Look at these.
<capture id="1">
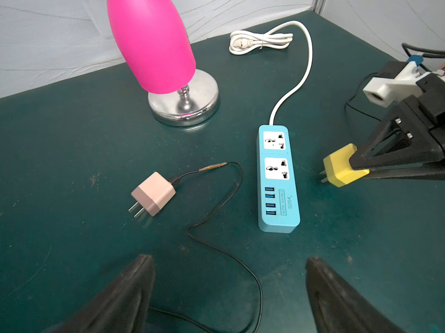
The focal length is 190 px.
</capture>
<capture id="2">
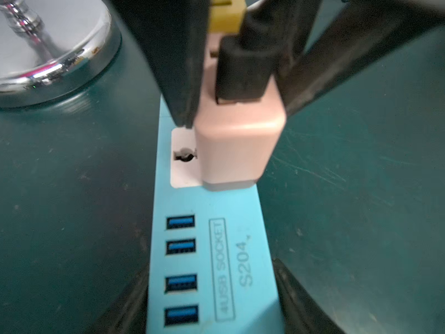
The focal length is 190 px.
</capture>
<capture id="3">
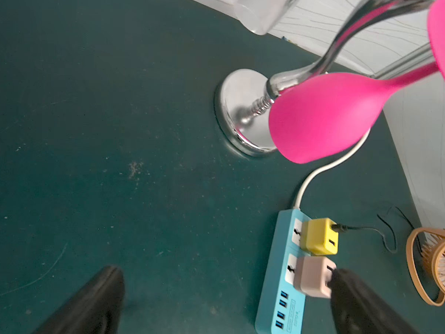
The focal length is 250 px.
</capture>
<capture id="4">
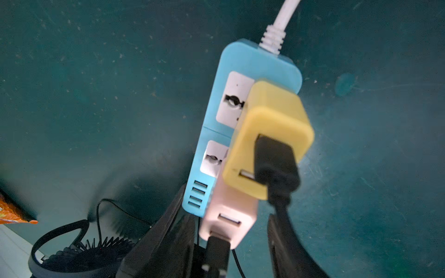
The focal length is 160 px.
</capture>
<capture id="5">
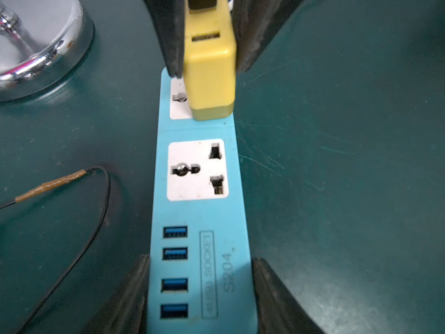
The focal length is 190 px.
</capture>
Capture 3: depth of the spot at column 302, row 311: 340 mm
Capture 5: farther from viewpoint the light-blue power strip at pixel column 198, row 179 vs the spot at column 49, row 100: the spot at column 49, row 100
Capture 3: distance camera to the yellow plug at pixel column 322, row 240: 343 mm
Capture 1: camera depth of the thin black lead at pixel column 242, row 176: 295 mm
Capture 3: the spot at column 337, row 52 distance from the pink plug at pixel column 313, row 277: 258 mm
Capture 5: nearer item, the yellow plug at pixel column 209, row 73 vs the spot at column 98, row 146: the yellow plug at pixel column 209, row 73
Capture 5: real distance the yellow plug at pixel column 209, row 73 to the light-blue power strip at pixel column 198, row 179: 45 mm
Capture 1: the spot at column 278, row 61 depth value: 450 mm
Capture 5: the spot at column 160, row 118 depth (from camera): 104 mm
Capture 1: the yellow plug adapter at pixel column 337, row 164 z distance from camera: 247 mm
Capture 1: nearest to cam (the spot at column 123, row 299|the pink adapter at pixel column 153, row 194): the spot at column 123, row 299
